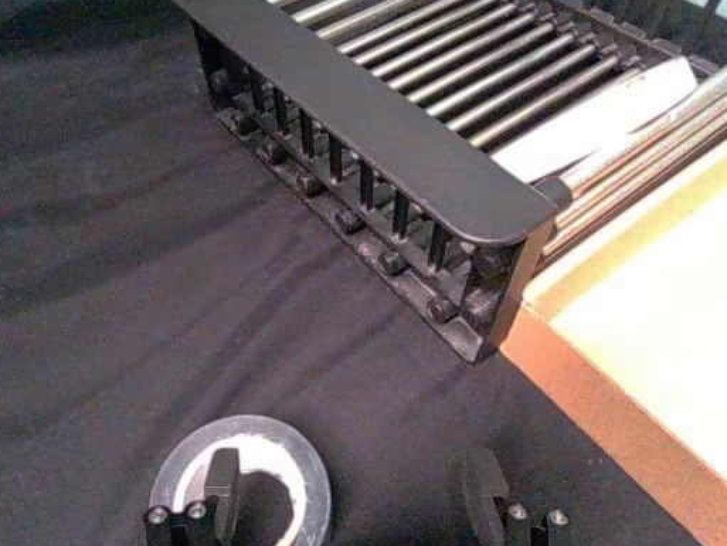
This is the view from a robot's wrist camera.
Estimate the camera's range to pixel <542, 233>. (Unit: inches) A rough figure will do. 7 inches
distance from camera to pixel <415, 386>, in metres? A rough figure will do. 0.23 metres
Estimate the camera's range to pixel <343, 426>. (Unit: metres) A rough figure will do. 0.22 metres
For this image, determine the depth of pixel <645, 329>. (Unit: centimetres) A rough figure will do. 24 centimetres
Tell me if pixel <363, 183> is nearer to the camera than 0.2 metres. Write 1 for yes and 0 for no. 0
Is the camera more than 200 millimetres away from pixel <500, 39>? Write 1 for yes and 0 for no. 1
